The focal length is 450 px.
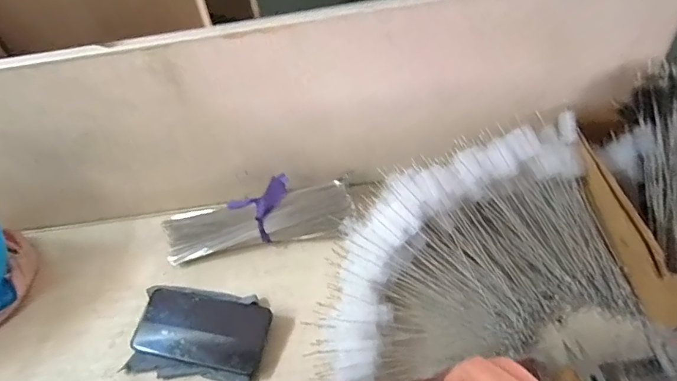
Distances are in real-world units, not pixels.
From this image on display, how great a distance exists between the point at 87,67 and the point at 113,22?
0.971 meters

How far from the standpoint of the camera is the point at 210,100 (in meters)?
0.563

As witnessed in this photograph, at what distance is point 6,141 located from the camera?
1.902 feet

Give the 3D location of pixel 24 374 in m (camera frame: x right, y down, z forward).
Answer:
(-0.387, 0.226, 0.559)

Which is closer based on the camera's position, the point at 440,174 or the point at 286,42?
the point at 286,42

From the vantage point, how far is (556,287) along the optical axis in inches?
21.30

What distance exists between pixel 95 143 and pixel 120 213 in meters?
0.127

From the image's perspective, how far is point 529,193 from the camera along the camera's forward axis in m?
0.577

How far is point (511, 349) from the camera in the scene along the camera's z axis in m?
0.504

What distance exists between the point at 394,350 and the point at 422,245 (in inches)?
4.78

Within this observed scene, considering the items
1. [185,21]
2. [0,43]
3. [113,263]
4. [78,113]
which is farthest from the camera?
[0,43]

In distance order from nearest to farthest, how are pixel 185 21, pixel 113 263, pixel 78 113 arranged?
1. pixel 78 113
2. pixel 113 263
3. pixel 185 21

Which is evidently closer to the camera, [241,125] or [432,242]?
[432,242]

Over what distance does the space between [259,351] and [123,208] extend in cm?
31.9

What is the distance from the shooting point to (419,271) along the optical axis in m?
0.527

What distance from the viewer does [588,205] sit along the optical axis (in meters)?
0.567

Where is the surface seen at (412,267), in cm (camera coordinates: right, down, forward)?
(8.5, 9.0, 52.8)

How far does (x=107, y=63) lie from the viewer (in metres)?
0.510

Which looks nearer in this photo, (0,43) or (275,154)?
(275,154)

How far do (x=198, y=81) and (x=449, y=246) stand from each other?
0.355 metres

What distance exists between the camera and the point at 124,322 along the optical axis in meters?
0.574

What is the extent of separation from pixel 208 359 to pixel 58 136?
1.130 feet

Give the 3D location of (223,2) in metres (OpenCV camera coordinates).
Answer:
(-0.617, -1.007, 2.440)
